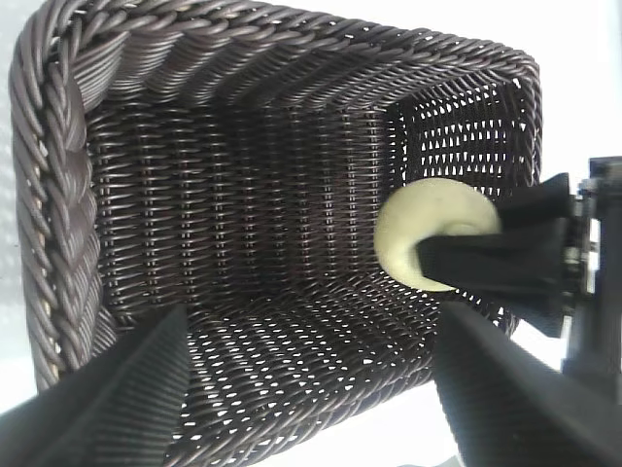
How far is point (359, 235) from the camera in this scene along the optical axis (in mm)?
357

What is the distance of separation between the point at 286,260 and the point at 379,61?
141 millimetres

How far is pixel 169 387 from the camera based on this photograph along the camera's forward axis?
10.5cm

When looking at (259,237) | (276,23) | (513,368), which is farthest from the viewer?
(259,237)

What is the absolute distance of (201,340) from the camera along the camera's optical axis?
27.5 centimetres

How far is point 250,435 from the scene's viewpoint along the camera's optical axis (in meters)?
0.221

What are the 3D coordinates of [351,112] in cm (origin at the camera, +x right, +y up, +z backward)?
(2.3, 7.3, -33.9)

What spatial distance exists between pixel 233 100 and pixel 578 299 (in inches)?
7.82

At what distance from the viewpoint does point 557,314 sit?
215 millimetres

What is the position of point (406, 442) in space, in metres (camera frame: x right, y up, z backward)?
(0.083, -0.204, -0.466)

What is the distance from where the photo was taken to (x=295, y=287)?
33.1 cm

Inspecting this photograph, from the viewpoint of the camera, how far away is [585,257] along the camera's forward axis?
0.213 meters

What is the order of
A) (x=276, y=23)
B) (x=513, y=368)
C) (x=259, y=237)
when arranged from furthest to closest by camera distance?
1. (x=259, y=237)
2. (x=276, y=23)
3. (x=513, y=368)

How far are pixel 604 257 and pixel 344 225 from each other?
17.4cm

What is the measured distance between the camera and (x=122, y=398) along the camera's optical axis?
0.083 m

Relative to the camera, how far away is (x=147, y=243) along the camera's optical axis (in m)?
0.273

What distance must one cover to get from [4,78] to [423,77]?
0.215 m

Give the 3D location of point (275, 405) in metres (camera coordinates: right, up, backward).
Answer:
(-0.020, -0.087, -0.238)

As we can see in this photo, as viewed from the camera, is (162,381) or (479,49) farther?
(479,49)

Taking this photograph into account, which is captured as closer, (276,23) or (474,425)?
(474,425)

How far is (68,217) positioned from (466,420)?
0.140 metres

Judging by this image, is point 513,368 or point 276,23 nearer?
point 513,368

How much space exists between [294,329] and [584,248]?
158 millimetres
